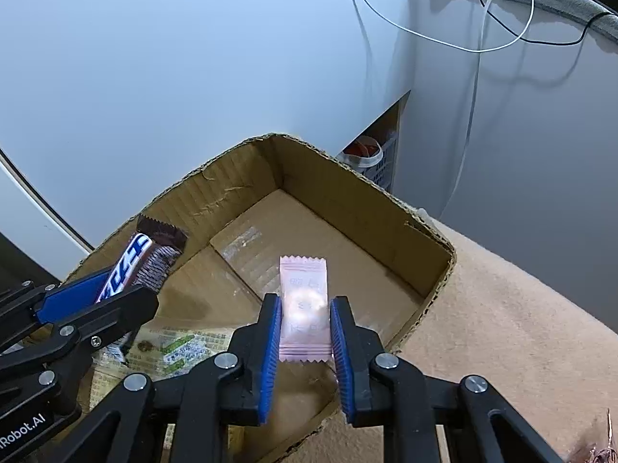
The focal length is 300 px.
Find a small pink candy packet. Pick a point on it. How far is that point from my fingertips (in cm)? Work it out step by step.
Where the fingertips would meet: at (304, 311), depth ≈ 12.9 cm
Small pink candy packet: at (302, 308), depth ≈ 12.4 cm
Forward = object depth - fingertip depth = 12.4 - 12.9 = -0.5 cm
Right of the fingertips ≈ -0.1 cm
Down from the fingertips ≈ -0.3 cm
Straight-line distance = √(forward² + right² + down²) = √((-0.5)² + (-0.1)² + (-0.3)²) = 0.6 cm
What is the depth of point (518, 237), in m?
0.598
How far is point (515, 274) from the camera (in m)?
0.182
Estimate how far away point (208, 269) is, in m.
0.220
